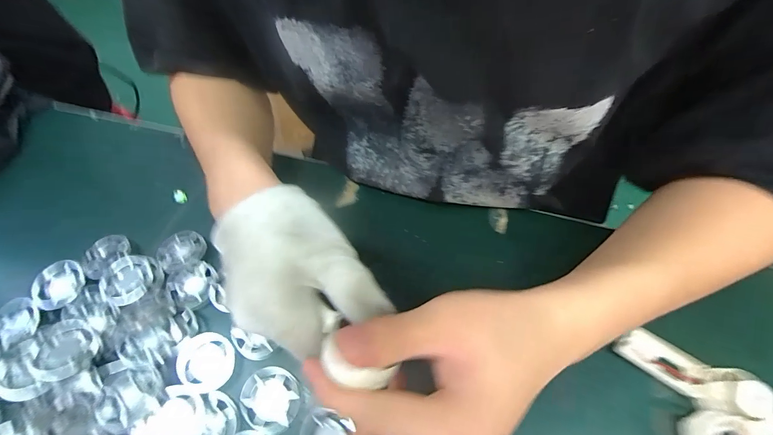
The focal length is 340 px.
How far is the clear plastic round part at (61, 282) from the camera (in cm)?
29.5
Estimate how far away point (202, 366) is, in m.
0.25
